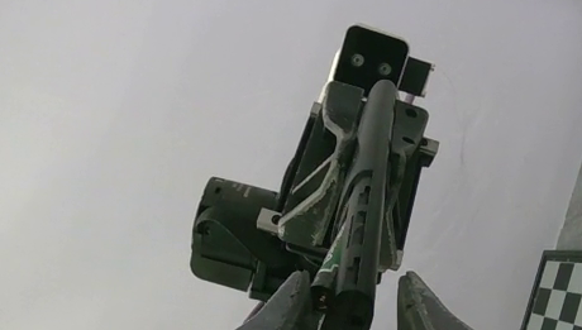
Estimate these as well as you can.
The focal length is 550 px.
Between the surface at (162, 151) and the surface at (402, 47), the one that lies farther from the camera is the surface at (162, 151).
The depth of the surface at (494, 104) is 80.2 centimetres.
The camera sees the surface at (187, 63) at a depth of 81.0 centimetres.
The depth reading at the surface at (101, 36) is 81.5 centimetres.
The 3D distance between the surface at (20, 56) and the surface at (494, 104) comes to 67.0 centimetres.
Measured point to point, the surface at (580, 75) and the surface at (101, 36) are 70.1 centimetres apart.
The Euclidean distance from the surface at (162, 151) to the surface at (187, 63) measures 12.8 centimetres.
